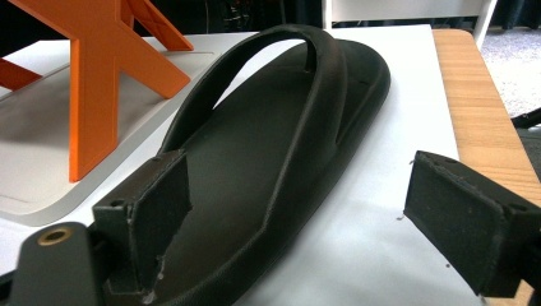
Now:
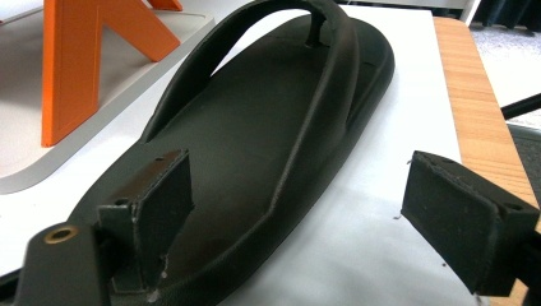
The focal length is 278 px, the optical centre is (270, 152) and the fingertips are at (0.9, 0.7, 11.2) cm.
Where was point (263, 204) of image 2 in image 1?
[257, 222]
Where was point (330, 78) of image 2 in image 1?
[314, 101]
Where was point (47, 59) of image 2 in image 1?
[73, 102]
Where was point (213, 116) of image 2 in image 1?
[216, 144]
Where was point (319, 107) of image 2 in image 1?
[306, 128]
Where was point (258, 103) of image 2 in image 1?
[257, 129]
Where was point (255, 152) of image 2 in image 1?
[253, 175]
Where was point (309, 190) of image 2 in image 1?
[302, 206]
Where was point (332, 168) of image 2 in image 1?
[325, 185]
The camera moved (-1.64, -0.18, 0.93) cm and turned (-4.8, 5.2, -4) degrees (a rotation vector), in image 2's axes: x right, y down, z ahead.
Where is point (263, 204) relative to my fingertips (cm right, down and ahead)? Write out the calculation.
Match in image 1: (257, 222)
Lens distortion: small
With the camera's turn undone = (257, 222) rotated by (4.8, -5.2, 4) degrees = (228, 196)
Parallax in x = 228 - 263 = -35 px
Pixels from centre = 228 - 270 = -42 px
Depth = (focal length × move right - pixels from centre × move ahead) / parallax = (278 × (-1.64) - (-42) × 0.93) / (-35) = (-455.92 - (-39.06)) / (-35) = -416.86 / (-35) = 11.9 cm
Right of the camera = (x - centre x) × depth / focal length = (263 - 270) × 11.9 / 278 = -0.3 cm
Down from the camera = (y - centre y) × depth / focal length = (204 - 152) × 11.9 / 278 = 2.2 cm
Offset = (right, down, depth) - fingertips = (-0.3, 2.2, 11.9) - (0.9, 0.7, 11.2) = (-1.2, 1.5, 0.7) cm
Is that point where the fingertips would close? maybe
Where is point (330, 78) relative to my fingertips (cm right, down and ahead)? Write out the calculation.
Match in image 1: (314, 101)
Lens distortion: small
With the camera's turn undone = (314, 101) rotated by (4.8, -5.2, 4) degrees = (293, 80)
Parallax in x = 293 - 330 = -37 px
Pixels from centre = 293 - 270 = 23 px
Depth = (focal length × move right - pixels from centre × move ahead) / parallax = (278 × (-1.64) - 23 × 0.93) / (-37) = (-455.92 - 21.39) / (-37) = -477.31 / (-37) = 12.9 cm
Right of the camera = (x - centre x) × depth / focal length = (330 - 270) × 12.9 / 278 = 2.8 cm
Down from the camera = (y - centre y) × depth / focal length = (78 - 152) × 12.9 / 278 = -3.4 cm
Offset = (right, down, depth) - fingertips = (2.8, -3.4, 12.9) - (0.9, 0.7, 11.2) = (1.9, -4.1, 1.7) cm
Is that point where the fingertips would close? no
